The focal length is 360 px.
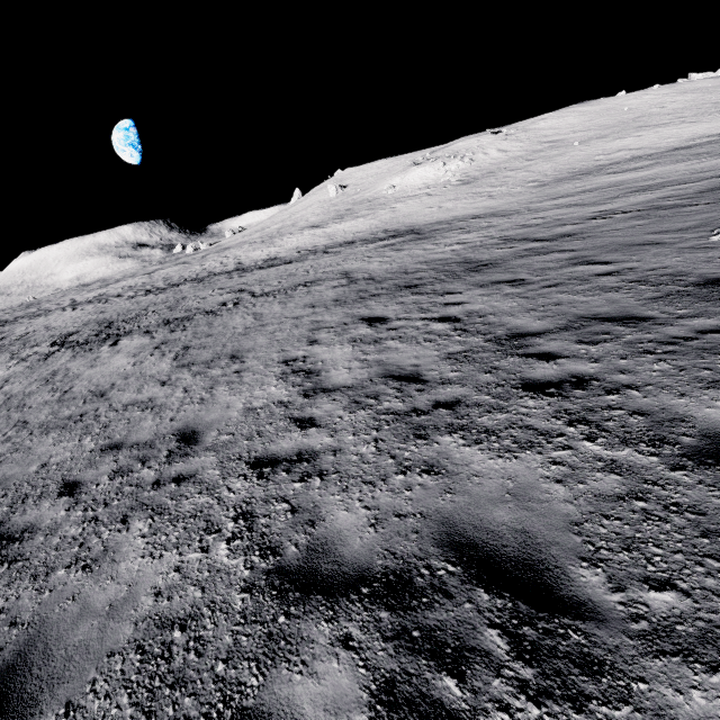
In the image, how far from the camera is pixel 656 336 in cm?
565

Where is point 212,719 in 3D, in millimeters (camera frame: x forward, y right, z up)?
(2420, -994, -2416)

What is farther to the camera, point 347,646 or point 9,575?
point 9,575

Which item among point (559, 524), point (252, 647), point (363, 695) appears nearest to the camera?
point (363, 695)

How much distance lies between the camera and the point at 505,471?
12.6 feet

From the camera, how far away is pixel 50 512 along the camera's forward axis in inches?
216

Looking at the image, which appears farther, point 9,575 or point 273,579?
point 9,575

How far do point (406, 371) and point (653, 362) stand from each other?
3690mm

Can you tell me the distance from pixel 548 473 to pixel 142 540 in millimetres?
4727

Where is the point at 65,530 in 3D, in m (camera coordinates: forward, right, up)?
(4.96, -4.05, -2.35)

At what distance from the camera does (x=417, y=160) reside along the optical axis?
59.2m

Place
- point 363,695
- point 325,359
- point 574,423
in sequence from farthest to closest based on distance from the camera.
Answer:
point 325,359 → point 574,423 → point 363,695

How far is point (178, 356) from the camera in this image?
12.0 meters

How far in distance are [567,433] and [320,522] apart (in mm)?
2970

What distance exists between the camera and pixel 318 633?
2768 millimetres

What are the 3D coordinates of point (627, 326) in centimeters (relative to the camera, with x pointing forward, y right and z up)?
(624, 463, 58)

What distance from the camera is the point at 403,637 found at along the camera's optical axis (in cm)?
258

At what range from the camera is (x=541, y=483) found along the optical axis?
3.59 meters

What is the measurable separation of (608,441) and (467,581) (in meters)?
2.26

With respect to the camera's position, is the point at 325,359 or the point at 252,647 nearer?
the point at 252,647

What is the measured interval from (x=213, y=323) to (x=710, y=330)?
15248mm

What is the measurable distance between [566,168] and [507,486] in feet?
136

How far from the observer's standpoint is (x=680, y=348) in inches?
204
